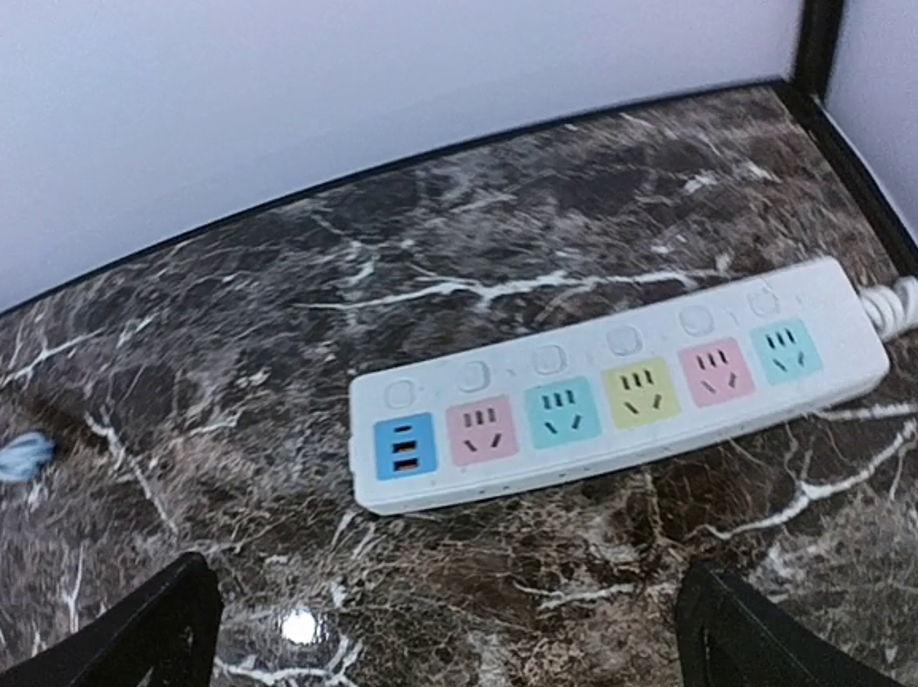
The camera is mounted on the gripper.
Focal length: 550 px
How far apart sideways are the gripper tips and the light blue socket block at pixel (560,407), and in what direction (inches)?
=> right 2.2 inches
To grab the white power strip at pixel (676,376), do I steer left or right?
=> right
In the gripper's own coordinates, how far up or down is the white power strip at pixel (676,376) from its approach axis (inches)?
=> down 2.1 inches
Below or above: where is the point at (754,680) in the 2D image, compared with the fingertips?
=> below
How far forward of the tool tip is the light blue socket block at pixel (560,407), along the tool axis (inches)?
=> 6.4 inches
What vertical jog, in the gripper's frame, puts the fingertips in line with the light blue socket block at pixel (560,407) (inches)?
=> down 2.8 inches
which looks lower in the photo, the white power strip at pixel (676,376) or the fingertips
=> the fingertips
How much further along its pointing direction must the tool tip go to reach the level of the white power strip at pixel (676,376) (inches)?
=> 6.4 inches
